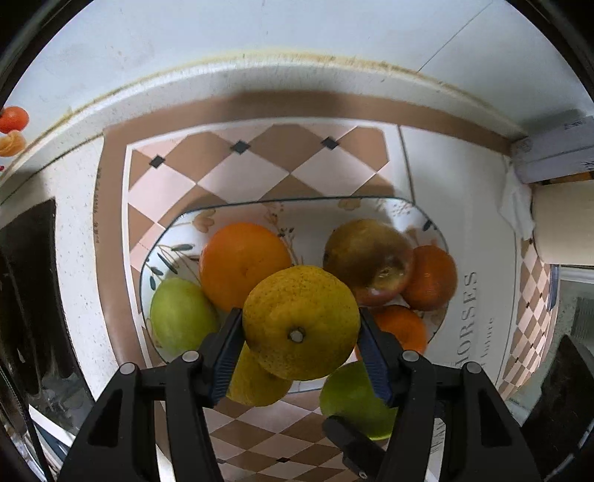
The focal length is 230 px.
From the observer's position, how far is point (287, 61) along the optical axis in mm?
147

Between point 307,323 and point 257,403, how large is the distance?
0.09m

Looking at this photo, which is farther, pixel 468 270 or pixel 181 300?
pixel 468 270

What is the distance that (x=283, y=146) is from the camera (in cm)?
19.1

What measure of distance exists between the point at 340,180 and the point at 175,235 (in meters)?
0.15

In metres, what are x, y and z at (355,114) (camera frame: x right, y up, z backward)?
(0.058, 0.141, -0.199)

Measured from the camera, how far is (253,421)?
19.3 centimetres

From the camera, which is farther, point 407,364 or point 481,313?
point 481,313

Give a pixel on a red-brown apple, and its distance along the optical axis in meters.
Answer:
(368, 260), 0.137 meters

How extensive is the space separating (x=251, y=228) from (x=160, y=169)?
4.80 inches

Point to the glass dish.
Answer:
(178, 223)

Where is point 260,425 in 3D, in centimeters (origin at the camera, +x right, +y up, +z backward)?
(-4.2, -19.0, -19.4)

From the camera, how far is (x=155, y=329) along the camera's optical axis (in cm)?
13.0

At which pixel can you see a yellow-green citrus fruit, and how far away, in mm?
(301,323), 91 mm

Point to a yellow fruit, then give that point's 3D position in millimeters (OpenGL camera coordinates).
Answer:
(256, 382), at (-27, -83, -126)

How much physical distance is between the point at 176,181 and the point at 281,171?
9.7 cm

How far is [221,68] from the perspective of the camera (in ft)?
0.46

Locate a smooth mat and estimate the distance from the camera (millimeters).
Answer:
(230, 174), 185 millimeters

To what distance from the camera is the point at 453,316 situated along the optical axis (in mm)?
222

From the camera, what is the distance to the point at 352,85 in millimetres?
182

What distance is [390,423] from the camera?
0.09 metres

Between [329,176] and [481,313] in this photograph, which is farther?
[481,313]
